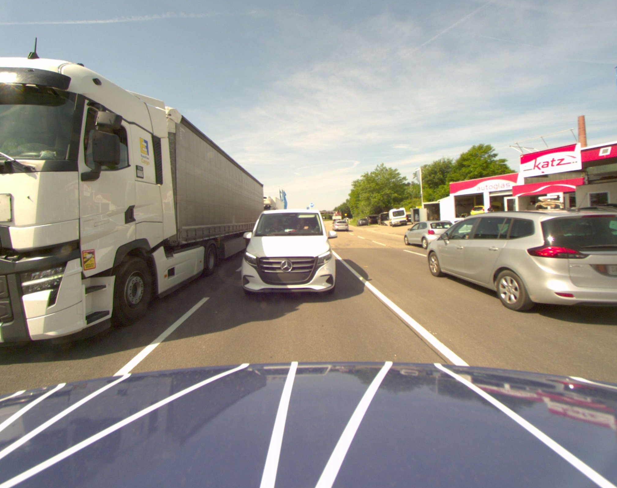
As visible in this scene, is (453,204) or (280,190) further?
(280,190)

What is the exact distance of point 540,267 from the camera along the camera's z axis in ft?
13.7

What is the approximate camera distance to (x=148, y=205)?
15.5 feet

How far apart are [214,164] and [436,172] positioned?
47462 millimetres

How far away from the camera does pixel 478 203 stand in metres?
38.1

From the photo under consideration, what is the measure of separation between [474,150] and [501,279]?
4411cm

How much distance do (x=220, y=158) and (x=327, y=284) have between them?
5.92m

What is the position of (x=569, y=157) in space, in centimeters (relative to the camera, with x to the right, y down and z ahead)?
(1528, -514, 1683)

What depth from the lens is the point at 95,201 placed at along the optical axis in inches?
134

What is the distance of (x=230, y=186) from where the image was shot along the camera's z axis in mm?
10168

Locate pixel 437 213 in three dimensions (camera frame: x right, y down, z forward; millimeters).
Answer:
(18023, -4448, 40154)

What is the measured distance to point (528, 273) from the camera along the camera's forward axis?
437 centimetres

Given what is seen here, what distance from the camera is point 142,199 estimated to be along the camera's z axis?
177 inches

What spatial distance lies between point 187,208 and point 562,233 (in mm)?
6656

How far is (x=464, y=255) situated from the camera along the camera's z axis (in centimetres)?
596

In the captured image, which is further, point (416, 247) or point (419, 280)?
point (416, 247)

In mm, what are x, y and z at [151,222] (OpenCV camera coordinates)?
(-2815, -393, 4829)

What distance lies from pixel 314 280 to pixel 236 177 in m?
7.40

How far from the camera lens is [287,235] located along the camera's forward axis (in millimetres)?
7547

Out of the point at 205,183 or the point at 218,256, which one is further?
the point at 218,256

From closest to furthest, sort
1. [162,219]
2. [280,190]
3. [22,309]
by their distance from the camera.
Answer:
[22,309]
[162,219]
[280,190]

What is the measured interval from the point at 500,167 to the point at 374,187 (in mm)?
22102

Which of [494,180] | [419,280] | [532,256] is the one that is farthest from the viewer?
[494,180]
